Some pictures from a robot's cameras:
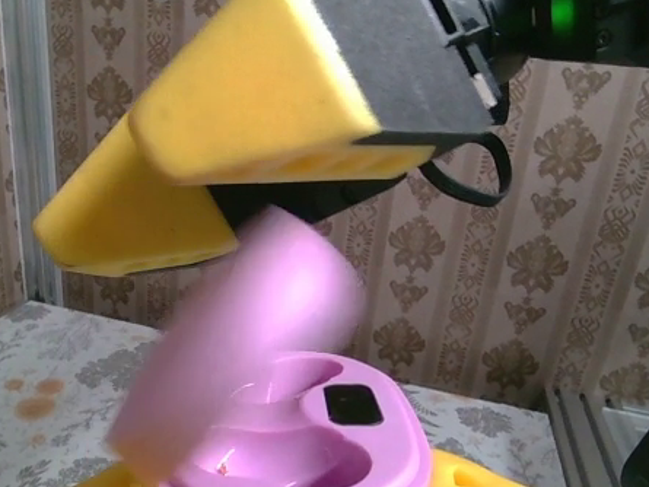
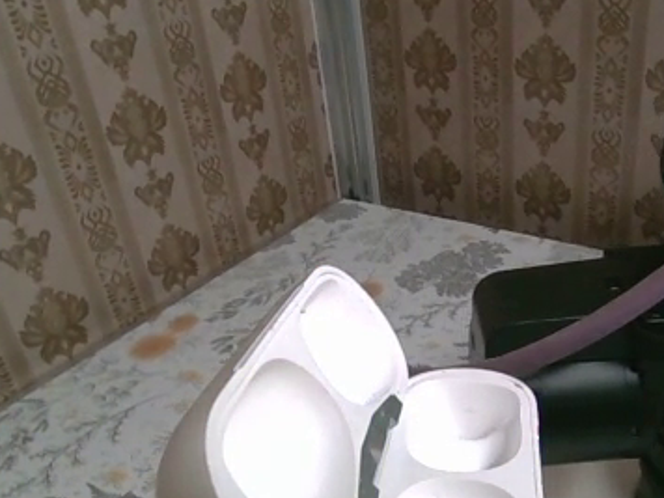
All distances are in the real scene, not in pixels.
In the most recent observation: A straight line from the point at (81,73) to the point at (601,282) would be 55.3 cm long.
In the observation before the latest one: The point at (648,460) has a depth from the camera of 39.7 cm.
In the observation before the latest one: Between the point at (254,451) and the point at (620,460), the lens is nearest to the point at (254,451).
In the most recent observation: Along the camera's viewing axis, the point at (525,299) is 23.7 cm out.
